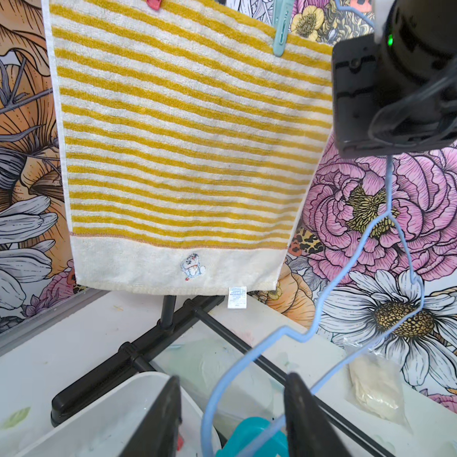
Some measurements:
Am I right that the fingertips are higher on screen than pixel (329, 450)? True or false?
True.

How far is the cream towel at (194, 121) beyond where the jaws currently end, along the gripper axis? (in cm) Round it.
The fingertips would draw level with the cream towel at (194, 121) after a forward move of 26 cm.

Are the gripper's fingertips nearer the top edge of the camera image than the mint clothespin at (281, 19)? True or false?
False.

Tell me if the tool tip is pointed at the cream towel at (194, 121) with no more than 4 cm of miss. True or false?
False

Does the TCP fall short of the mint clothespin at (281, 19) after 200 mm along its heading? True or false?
True

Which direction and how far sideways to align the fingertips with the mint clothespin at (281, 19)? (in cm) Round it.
The left-right offset of the mint clothespin at (281, 19) with respect to the end effector is 5 cm to the right.

